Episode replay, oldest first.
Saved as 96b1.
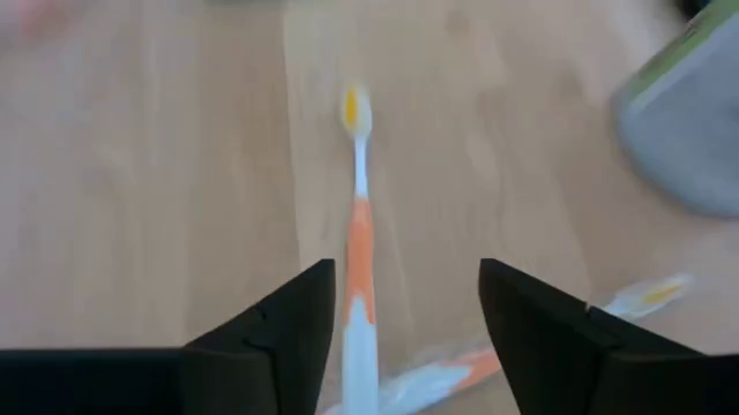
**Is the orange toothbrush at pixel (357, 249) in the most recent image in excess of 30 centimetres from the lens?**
No

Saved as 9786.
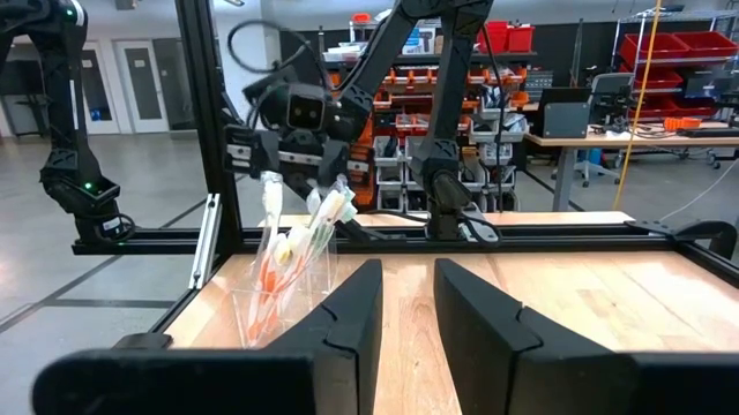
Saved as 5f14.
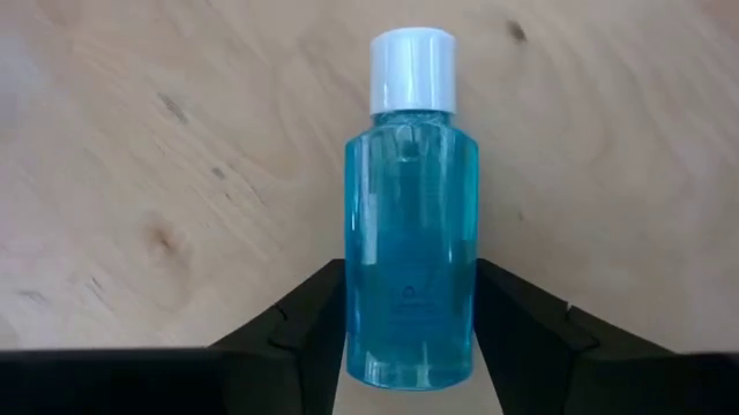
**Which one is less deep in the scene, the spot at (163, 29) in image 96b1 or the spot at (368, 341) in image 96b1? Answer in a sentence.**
Depth-wise, of the spot at (163, 29) in image 96b1 and the spot at (368, 341) in image 96b1, the nearer is the spot at (368, 341) in image 96b1.

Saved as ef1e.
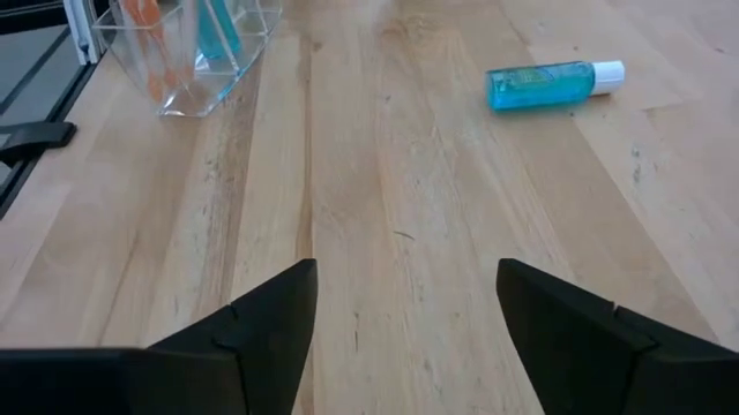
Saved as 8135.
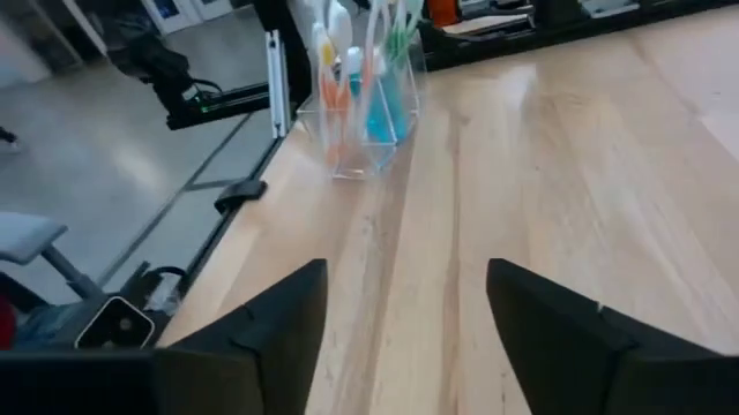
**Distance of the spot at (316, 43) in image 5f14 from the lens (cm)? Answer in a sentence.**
The estimated depth of the spot at (316, 43) in image 5f14 from the camera is 11.2 centimetres.

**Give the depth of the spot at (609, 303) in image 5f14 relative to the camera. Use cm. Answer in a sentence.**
From the lens, the spot at (609, 303) in image 5f14 is about 10.1 centimetres away.

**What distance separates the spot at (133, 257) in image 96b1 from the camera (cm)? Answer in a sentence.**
As far as I can tell, the spot at (133, 257) in image 96b1 is 15.5 centimetres from the camera.

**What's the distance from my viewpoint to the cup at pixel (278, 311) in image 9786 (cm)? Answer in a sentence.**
The range from the camera to the cup at pixel (278, 311) in image 9786 is 40.9 centimetres.

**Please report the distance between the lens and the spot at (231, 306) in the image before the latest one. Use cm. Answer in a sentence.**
Seen from the camera, the spot at (231, 306) in the image before the latest one lies at a depth of 7.3 centimetres.

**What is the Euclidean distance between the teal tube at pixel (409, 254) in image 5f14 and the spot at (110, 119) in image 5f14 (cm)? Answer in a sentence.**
The distance of the teal tube at pixel (409, 254) in image 5f14 from the spot at (110, 119) in image 5f14 is about 11.1 centimetres.

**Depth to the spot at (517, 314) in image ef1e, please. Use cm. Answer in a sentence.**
The z-distance from the camera to the spot at (517, 314) in image ef1e is 9.3 centimetres.

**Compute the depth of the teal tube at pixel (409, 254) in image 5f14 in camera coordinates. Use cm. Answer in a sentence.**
The estimated depth of the teal tube at pixel (409, 254) in image 5f14 from the camera is 9.0 centimetres.

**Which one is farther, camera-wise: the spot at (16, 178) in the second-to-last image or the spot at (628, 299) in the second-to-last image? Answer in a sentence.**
For the spot at (16, 178) in the second-to-last image versus the spot at (628, 299) in the second-to-last image, the deeper object is the spot at (16, 178) in the second-to-last image.

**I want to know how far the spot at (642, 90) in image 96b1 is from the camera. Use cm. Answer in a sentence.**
The depth of the spot at (642, 90) in image 96b1 is 21.2 centimetres.

